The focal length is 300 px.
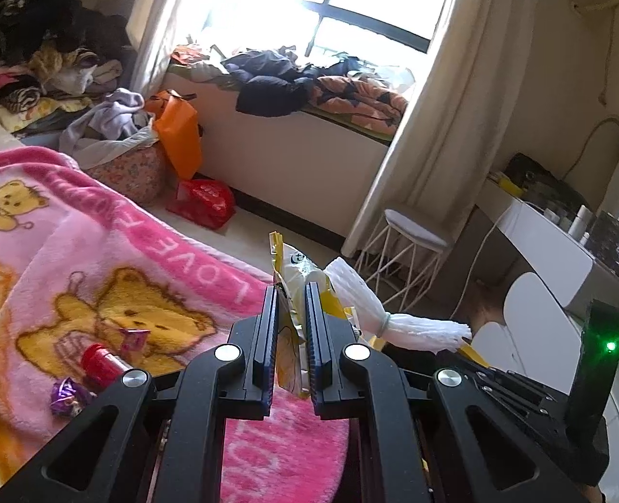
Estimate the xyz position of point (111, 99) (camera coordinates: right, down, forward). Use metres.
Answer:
(-0.931, -0.704, 1.044)

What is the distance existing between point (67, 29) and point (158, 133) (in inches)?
31.17

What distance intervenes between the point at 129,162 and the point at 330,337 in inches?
54.50

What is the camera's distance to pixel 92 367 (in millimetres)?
194

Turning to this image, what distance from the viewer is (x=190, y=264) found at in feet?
1.273

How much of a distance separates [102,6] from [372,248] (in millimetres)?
2460

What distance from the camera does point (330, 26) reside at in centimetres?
170.4

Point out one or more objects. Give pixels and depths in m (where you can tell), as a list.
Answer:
- pink bear blanket (46, 256): 0.260 m
- white dresser (553, 251)
- yellow snack wrapper (293, 276): 0.131 m

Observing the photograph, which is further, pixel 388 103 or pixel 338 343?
pixel 388 103

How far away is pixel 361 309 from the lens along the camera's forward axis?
0.783ft

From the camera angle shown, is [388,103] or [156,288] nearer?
[156,288]

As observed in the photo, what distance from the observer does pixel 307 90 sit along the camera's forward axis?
1.283 meters

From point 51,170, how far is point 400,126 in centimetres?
119.4

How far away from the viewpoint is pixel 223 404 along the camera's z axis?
0.069m

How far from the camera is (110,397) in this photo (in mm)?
56

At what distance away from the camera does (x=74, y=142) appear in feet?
3.167

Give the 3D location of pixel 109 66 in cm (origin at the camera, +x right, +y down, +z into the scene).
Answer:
(-110.7, -101.0, 113.5)

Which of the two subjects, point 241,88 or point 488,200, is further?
point 241,88
